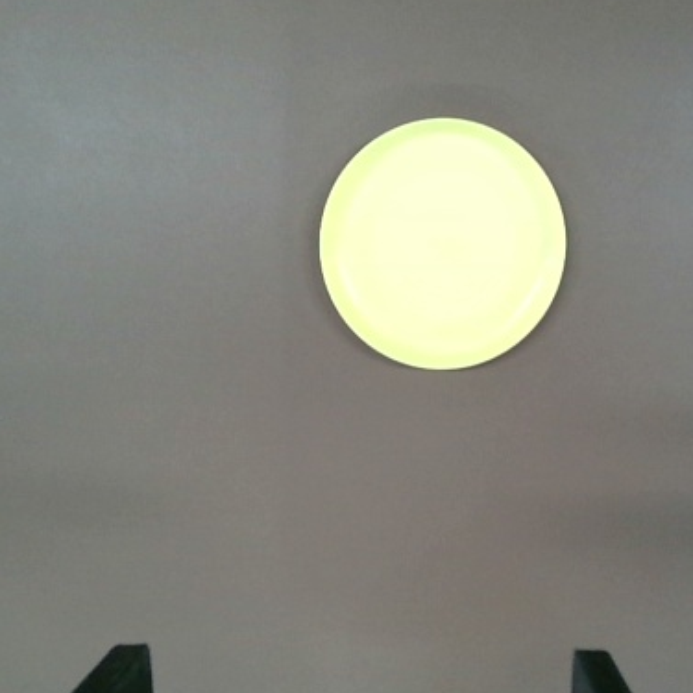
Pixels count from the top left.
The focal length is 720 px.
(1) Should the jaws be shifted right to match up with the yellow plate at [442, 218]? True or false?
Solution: true
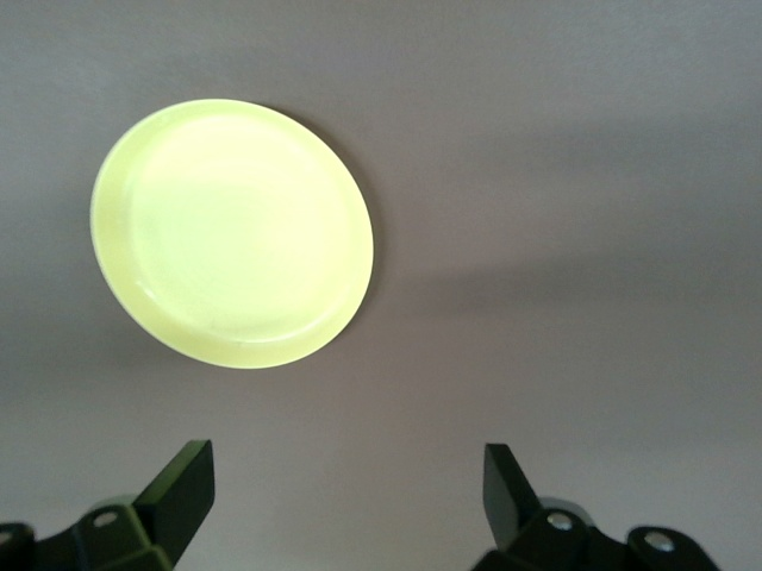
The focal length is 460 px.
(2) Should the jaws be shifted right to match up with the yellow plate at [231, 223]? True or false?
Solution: false
